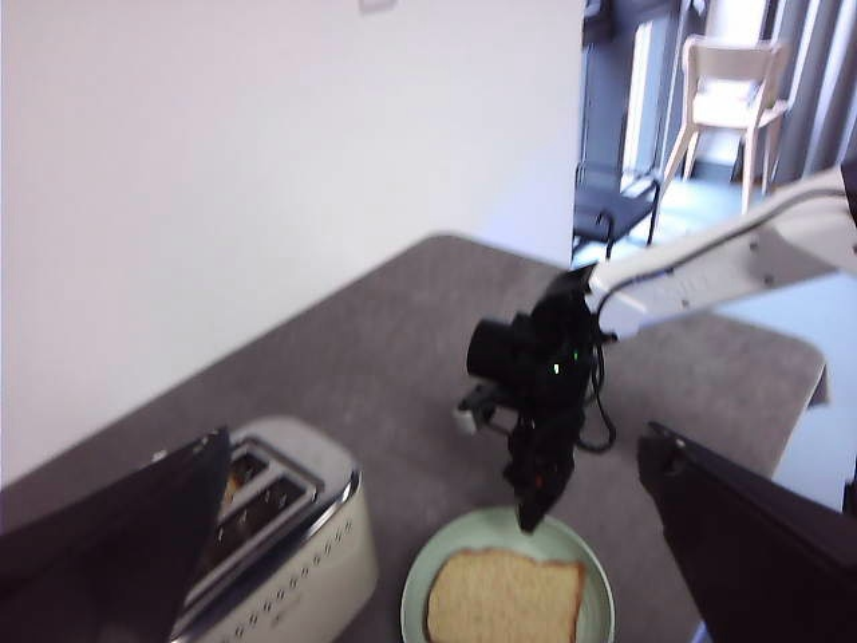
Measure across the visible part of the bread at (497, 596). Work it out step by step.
Real size ≈ 15.5 cm
Edge pixels: (429, 596), (581, 596)
Size in the image = 581 − 429 = 152 px
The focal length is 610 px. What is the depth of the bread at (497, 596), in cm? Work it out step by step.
Depth = focal length × real size / size in the image = 610 × 15.5 / 152 = 62.2 cm
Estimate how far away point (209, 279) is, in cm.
96.0
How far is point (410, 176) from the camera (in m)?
1.245
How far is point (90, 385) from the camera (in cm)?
86.7
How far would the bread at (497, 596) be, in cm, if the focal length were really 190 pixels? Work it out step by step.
Depth = focal length × real size / size in the image = 190 × 15.5 / 152 = 19.4 cm
